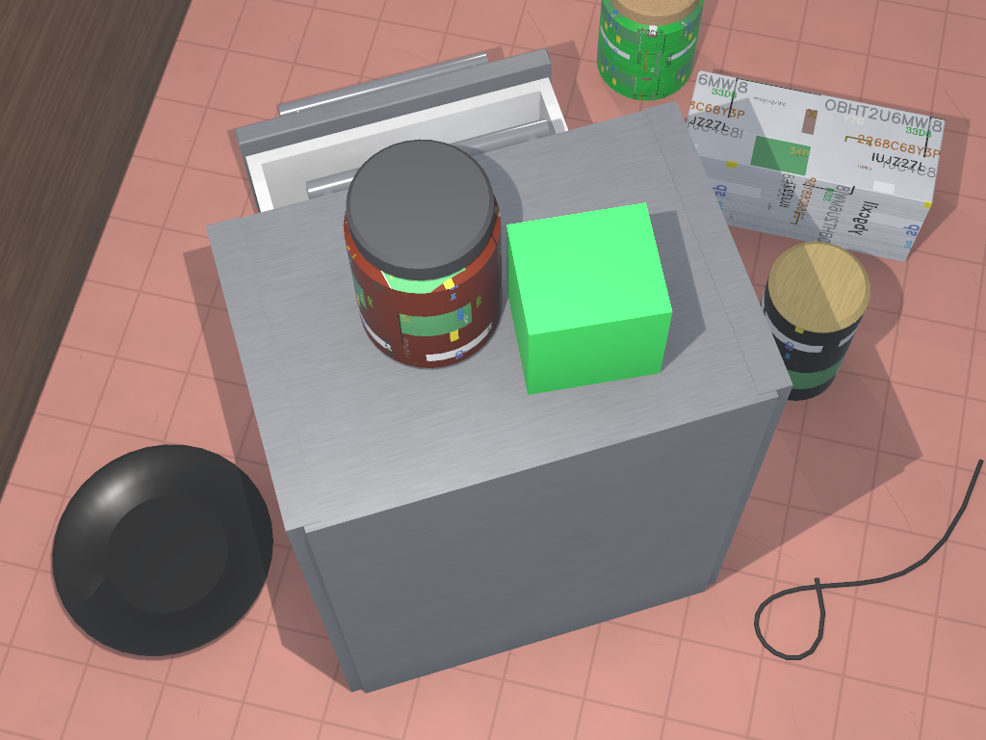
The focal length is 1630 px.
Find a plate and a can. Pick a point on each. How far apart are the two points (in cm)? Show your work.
Plate: pixel (163, 550), depth ≈ 110.9 cm
Can: pixel (815, 311), depth ≈ 104.5 cm
Offset across the image ≈ 46.0 cm
Depth offset = 110.9 − 104.5 = 6.4 cm
Distance = √(offset across the image² + depth offset²) = √(46.0² + 6.4²) = 46.4 cm
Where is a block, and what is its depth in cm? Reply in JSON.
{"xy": [587, 298], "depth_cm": 73.5}
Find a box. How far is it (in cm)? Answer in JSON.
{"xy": [816, 164], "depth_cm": 112.9}
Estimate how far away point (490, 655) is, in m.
1.08
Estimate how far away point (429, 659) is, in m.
1.04
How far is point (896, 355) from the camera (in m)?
1.17
